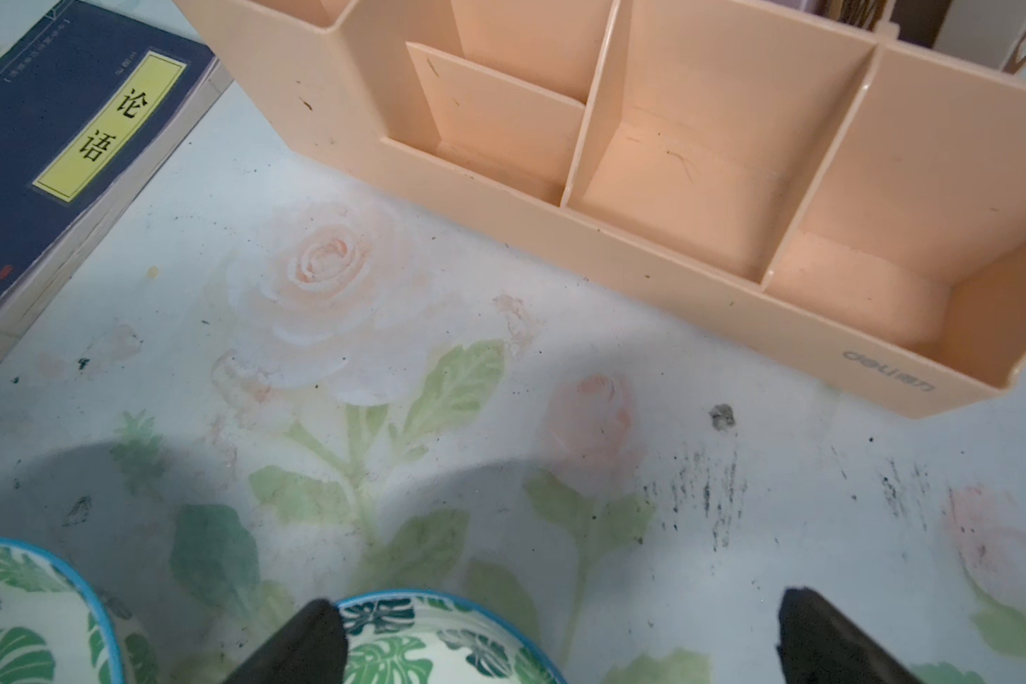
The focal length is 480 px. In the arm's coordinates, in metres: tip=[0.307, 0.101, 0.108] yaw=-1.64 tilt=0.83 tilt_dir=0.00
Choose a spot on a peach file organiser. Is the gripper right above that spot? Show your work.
Peach file organiser: at (875, 206)
Where the gripper would land: (565, 575)
Offset right in the picture ≈ 0.127 m
Offset up in the picture ≈ 0.132 m
Picture right, in the arm's axes = (cos(yaw), sin(yaw)) = (cos(-1.64), sin(-1.64)) = (-0.069, -0.998)
Picture up, in the arm's axes = (-sin(yaw), cos(yaw)) = (0.998, -0.069)
Move = offset right * picture right + offset up * picture up = 0.127 * (-0.069, -0.998) + 0.132 * (0.998, -0.069) = (0.123, -0.136) m
New position = tip + move = (0.307, 0.101) + (0.123, -0.136) = (0.430, -0.035) m
Length of the move = sqrt(0.123^2 + (-0.136)^2) = 0.183 m
Lined up (within 0.02 m)? 0.183 >= 0.02, so no
